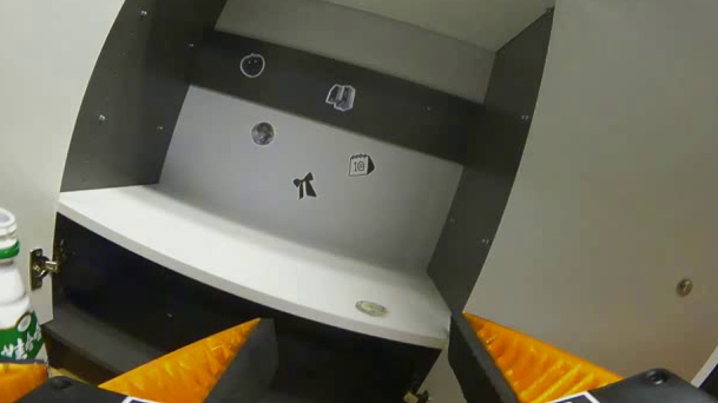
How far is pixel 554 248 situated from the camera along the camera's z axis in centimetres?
25.1

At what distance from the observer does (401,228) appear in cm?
59.3

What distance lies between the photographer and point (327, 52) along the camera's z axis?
0.554 meters

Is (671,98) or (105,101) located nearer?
(671,98)

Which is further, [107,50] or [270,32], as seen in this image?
[270,32]

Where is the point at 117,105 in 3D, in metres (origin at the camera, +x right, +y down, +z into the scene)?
(-0.313, -0.129, 0.398)

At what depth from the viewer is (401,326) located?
364mm

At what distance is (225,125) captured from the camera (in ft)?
1.878

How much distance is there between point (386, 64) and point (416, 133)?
0.444 feet

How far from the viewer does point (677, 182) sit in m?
0.137

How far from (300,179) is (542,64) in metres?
0.397

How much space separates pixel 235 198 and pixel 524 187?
44.1 cm

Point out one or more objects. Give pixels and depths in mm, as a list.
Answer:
- small round disc (371, 308): 394 mm

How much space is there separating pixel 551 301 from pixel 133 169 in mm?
559

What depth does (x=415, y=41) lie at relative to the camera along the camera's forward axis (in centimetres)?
55.0

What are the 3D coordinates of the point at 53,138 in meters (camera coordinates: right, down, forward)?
(-0.323, -0.061, 0.295)

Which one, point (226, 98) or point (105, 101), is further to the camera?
point (226, 98)

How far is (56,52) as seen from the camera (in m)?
0.248
